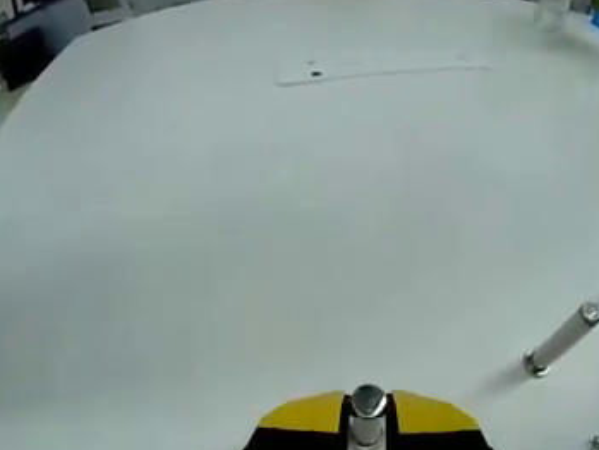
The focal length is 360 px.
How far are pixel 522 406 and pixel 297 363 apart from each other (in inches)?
4.59

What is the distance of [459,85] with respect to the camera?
0.37 meters

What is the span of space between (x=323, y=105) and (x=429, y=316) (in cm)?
23.5

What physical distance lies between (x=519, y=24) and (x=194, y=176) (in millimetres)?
779

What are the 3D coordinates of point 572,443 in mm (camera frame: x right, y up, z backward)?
(129, -112, -118)

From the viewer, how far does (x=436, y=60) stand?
0.42 meters

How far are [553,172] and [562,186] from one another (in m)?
0.02

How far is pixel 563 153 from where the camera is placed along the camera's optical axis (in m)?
0.28

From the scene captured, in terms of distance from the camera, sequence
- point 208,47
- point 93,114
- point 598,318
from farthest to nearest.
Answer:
point 208,47, point 93,114, point 598,318

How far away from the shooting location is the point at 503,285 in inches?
7.44

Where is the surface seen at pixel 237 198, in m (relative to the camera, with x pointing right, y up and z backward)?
(-0.045, 0.019, -0.258)

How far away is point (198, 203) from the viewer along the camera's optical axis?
0.26 meters

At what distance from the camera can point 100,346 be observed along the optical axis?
7.26 inches

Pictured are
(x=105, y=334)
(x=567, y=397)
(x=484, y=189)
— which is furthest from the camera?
(x=484, y=189)

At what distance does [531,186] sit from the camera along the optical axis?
24.7cm

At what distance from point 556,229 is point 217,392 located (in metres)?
0.25

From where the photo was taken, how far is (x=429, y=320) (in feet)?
0.59

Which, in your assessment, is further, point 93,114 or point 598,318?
point 93,114

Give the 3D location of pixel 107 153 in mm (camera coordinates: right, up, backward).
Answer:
(-193, 68, -319)

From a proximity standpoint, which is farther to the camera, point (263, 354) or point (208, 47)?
point (208, 47)

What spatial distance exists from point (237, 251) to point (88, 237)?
0.413 feet

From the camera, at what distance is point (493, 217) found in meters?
0.23

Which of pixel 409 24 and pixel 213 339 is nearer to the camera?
pixel 213 339
